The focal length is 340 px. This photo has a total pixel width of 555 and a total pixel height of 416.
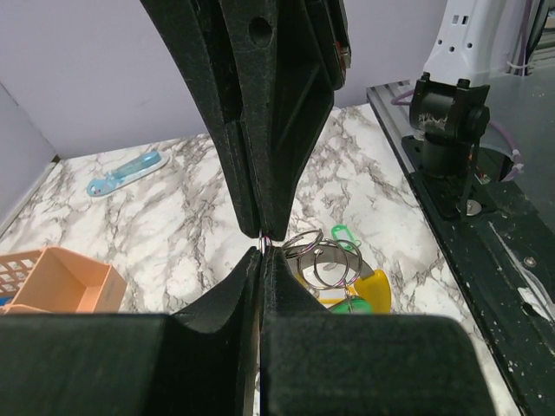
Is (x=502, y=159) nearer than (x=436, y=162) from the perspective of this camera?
No

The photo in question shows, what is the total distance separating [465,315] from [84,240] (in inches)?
21.88

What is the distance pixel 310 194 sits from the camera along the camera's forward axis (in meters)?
0.533

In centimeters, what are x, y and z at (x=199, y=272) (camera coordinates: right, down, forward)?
(-11.0, 8.1, 45.9)

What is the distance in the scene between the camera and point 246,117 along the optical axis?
0.125m

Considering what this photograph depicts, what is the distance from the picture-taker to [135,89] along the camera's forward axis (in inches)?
28.11

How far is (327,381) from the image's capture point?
30 mm

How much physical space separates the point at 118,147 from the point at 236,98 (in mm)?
781

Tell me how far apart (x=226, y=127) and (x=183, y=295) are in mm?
353

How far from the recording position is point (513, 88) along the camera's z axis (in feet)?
2.100

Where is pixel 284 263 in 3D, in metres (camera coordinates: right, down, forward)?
(0.001, 0.018, 0.121)

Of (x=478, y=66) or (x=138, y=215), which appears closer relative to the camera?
(x=478, y=66)

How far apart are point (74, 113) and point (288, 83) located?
77.4 centimetres

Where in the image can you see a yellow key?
(379,290)

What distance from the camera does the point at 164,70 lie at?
68.9cm

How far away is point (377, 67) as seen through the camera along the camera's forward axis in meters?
0.706

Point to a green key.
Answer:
(355,303)

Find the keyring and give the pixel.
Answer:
(262, 243)

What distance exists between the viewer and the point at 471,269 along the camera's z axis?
1.280 feet

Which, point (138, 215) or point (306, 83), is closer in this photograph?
point (306, 83)
